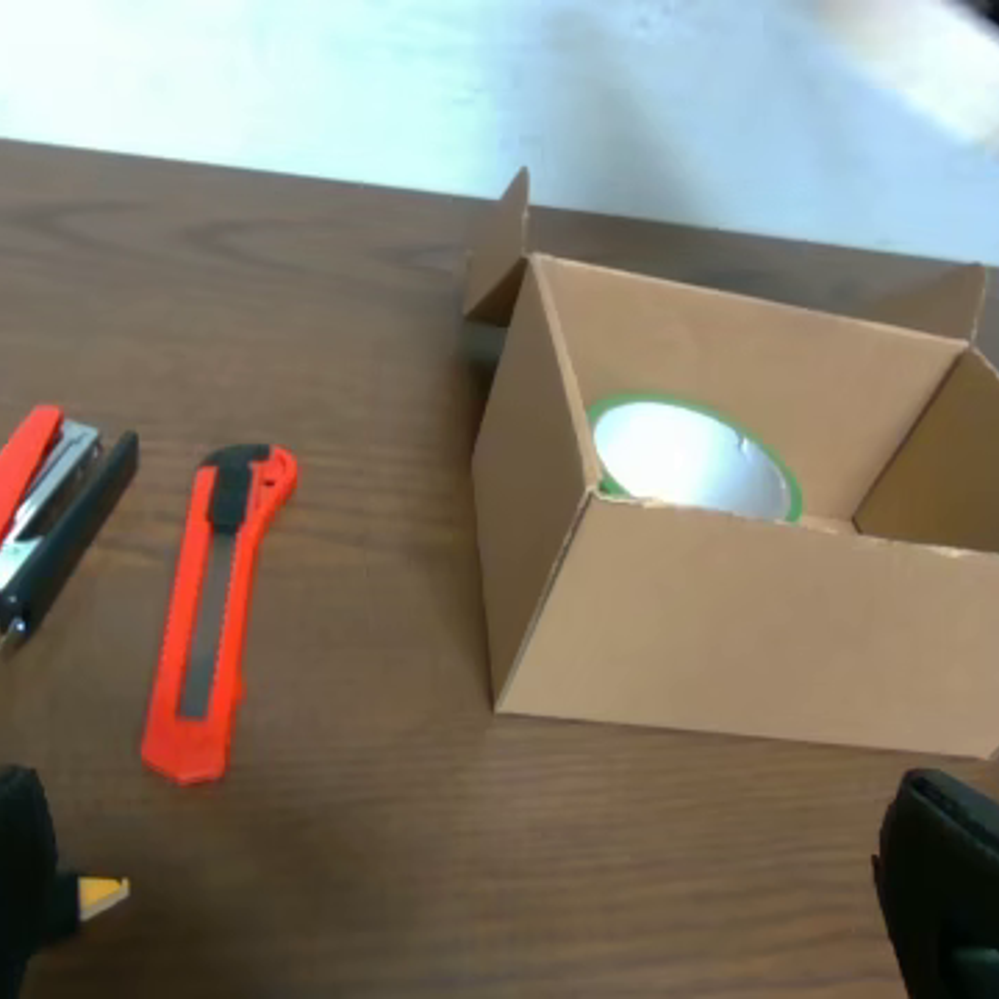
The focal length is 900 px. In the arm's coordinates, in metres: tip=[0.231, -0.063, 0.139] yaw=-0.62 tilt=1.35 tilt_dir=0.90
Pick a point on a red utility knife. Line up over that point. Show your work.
Red utility knife: at (245, 475)
Going straight down, the gripper lands: below the picture
Gap right in the picture ≈ -0.050 m
Gap up in the picture ≈ 0.218 m
Picture right, in the arm's axes = (cos(yaw), sin(yaw)) = (cos(-0.62), sin(-0.62)) = (0.814, -0.581)
Picture up, in the arm's axes = (-sin(yaw), cos(yaw)) = (0.581, 0.814)
Move = gap right * picture right + gap up * picture up = -0.050 * (0.814, -0.581) + 0.218 * (0.581, 0.814) = (0.086, 0.207) m
Goal = tip + move = (0.231, -0.063) + (0.086, 0.207) = (0.317, 0.144) m
Length of the move = sqrt(0.086^2 + 0.207^2) = 0.224 m
Lined up to begin with (within 0.02 m)? 0.224 >= 0.02, so no
